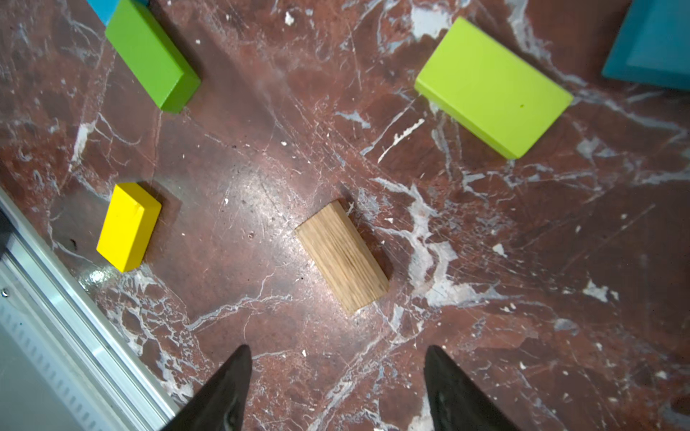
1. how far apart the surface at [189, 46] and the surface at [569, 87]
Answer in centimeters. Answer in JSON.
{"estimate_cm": 22}
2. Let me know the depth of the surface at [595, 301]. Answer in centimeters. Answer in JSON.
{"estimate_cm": 13}
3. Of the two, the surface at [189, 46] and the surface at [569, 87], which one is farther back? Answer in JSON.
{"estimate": "surface at [189, 46]"}
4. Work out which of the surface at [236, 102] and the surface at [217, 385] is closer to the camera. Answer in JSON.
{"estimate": "surface at [217, 385]"}
